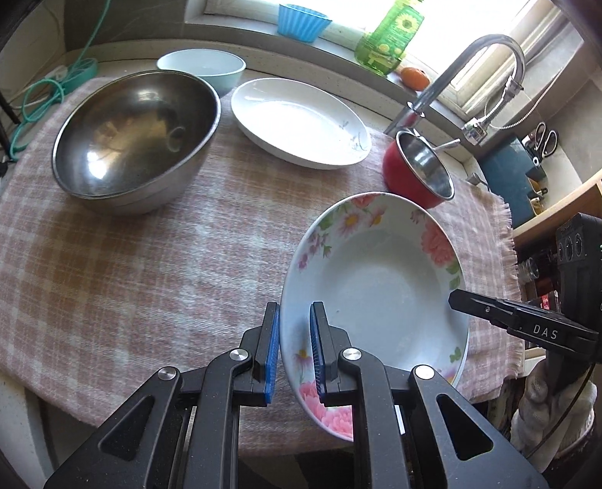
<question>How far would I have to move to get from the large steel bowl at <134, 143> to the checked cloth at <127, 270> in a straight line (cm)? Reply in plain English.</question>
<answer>Taking depth into account, the large steel bowl at <134, 143> and the checked cloth at <127, 270> are 10.9 cm apart.</answer>
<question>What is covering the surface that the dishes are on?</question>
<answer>A pinkish checked cloth with a fringed edge is covering it.</answer>
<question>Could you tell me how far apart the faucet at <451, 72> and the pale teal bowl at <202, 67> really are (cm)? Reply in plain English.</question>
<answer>The distance from the faucet at <451, 72> to the pale teal bowl at <202, 67> is 35.8 cm.</answer>
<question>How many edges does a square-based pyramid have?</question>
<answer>Eight edges</answer>
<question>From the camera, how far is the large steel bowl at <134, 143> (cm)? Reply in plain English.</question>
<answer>From where the picture was taken, the large steel bowl at <134, 143> is about 15.4 cm away.</answer>
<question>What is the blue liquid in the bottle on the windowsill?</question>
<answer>The bottle on the windowsill is green and yellow, not blue.</answer>
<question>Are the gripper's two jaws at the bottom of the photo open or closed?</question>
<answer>The jaws are open, with a gap between them.</answer>
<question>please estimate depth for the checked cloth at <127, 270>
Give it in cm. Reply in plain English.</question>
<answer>The camera sees the checked cloth at <127, 270> at a depth of 15.3 cm.</answer>
